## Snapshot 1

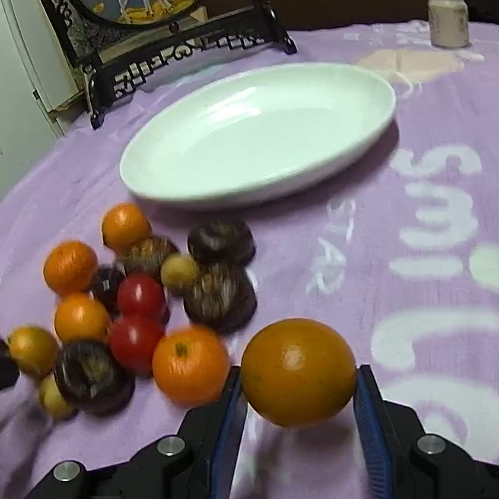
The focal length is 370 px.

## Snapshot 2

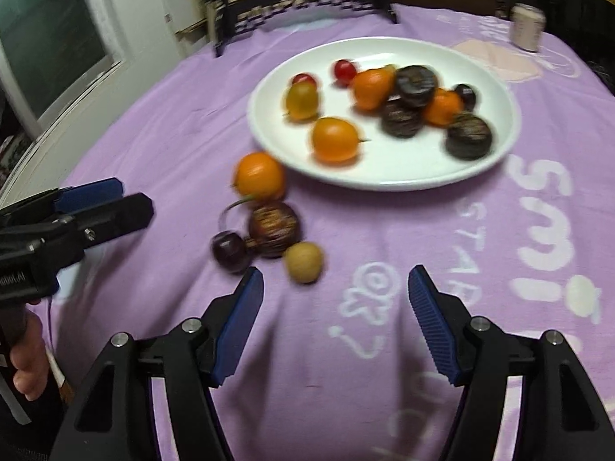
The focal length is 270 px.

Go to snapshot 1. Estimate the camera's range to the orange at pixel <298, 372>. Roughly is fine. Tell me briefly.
Estimated at 10 centimeters.

